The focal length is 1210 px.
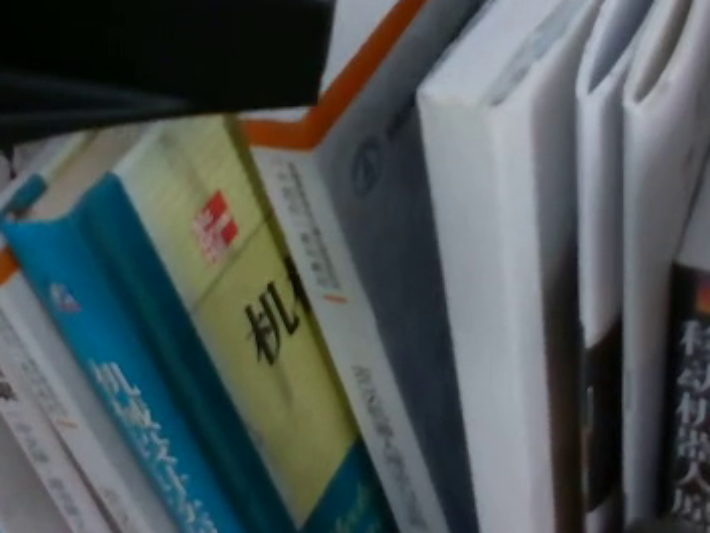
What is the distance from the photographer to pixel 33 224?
229mm

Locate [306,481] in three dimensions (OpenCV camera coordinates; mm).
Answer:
(-12, 54, 302)

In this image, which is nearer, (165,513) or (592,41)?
(592,41)

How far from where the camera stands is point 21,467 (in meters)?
0.338

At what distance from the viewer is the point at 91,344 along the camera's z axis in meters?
0.251

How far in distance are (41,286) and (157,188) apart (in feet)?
0.101

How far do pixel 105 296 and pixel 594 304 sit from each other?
95mm

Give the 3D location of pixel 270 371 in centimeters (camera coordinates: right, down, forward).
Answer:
(-2.0, 2.4, 28.1)

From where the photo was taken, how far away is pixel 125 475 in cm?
28.4

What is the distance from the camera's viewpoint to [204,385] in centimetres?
26.6

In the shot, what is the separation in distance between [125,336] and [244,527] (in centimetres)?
6.6

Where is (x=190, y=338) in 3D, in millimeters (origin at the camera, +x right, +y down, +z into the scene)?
(-35, 16, 258)

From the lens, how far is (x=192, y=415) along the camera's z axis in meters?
0.266

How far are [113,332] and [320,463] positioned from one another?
0.263ft

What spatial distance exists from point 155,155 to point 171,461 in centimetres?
7.3

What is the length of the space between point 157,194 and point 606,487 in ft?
0.352

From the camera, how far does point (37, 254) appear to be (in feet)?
0.768

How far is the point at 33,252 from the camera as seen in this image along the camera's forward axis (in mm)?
235

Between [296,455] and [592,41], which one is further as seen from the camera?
[296,455]

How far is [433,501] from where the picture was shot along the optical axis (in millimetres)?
318

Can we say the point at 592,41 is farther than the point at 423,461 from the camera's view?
No
